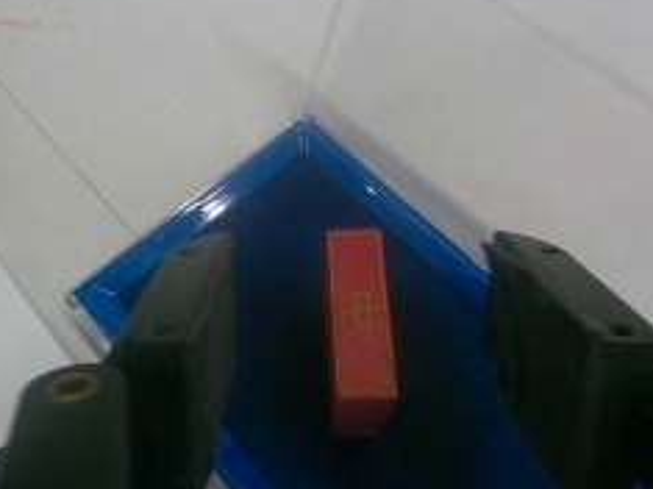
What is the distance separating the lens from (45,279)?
0.568 feet

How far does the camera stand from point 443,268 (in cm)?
15.7

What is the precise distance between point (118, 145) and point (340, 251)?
0.126 metres

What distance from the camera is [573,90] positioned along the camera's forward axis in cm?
20.4

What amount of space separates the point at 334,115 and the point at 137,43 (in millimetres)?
78

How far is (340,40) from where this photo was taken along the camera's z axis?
0.214 metres

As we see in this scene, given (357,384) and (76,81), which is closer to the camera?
(357,384)

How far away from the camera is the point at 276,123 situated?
0.198 metres

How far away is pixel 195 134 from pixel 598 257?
0.423ft

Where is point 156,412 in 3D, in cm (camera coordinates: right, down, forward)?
(-2.0, 2.0, 7.0)

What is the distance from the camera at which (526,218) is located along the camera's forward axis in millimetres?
182

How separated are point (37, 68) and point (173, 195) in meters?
0.076

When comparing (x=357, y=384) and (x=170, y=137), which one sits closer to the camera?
(x=357, y=384)

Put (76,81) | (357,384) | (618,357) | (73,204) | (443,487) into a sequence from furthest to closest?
(76,81) > (73,204) > (443,487) > (357,384) > (618,357)

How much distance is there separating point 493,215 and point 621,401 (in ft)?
0.376

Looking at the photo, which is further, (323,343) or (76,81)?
(76,81)

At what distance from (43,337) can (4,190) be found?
2.12 inches

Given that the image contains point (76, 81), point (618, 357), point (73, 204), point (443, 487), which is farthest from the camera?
point (76, 81)

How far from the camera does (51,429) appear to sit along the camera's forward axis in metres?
0.061

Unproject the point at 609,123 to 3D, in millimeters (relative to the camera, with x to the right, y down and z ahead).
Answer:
(91, -39, 198)

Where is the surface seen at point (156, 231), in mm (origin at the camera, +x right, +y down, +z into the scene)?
(-45, -3, 161)

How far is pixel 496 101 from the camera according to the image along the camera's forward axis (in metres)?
0.202

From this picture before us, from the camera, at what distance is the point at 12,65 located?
0.688ft
